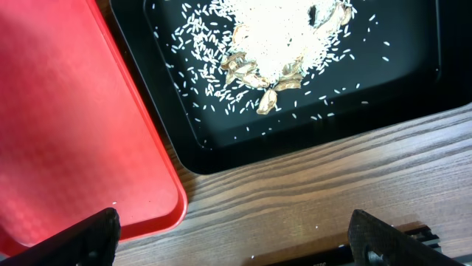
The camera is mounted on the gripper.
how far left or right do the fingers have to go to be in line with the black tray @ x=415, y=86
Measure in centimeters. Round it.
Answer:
Roughly 17 centimeters right.
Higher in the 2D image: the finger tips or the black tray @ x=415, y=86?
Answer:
In the 2D image, the black tray @ x=415, y=86 appears higher than the finger tips.
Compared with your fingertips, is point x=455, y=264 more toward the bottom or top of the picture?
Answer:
Point x=455, y=264 is closer to the bottom edge than the fingertips.
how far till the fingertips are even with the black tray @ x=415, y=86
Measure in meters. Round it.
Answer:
0.15 meters from the fingertips.
